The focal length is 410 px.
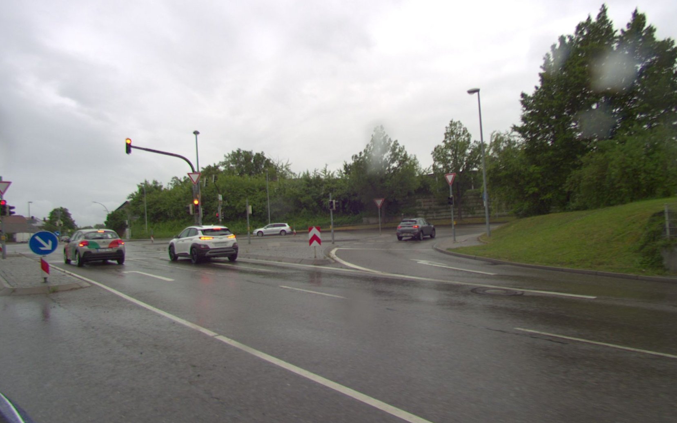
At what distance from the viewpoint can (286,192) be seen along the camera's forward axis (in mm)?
58478

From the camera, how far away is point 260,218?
57551 mm

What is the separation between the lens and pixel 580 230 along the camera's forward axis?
14533 mm

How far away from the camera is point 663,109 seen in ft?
60.8

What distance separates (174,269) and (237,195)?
145 ft

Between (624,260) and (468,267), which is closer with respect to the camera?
(624,260)

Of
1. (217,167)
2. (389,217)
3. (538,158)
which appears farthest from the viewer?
(217,167)

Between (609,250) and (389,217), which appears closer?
(609,250)

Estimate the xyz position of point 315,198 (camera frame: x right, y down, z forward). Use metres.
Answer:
(-3.28, -1.79, 58.06)

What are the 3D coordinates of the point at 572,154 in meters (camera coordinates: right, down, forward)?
(11.78, -2.77, 20.38)

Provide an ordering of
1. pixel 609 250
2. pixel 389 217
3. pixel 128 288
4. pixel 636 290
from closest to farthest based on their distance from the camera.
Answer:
pixel 128 288
pixel 636 290
pixel 609 250
pixel 389 217

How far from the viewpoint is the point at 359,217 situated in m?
57.1

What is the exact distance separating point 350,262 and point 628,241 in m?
9.03

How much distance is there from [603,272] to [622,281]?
508mm

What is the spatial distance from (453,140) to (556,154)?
113ft

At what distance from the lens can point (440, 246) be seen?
928 inches

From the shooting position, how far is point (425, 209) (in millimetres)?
56993

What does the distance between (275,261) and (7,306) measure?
31.8ft

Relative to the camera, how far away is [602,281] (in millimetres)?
11551

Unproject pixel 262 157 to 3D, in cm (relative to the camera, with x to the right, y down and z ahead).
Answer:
(-1363, -930, 7324)

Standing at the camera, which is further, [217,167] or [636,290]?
[217,167]

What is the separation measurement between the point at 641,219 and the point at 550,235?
3520 millimetres

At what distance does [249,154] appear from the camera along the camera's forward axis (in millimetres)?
73082
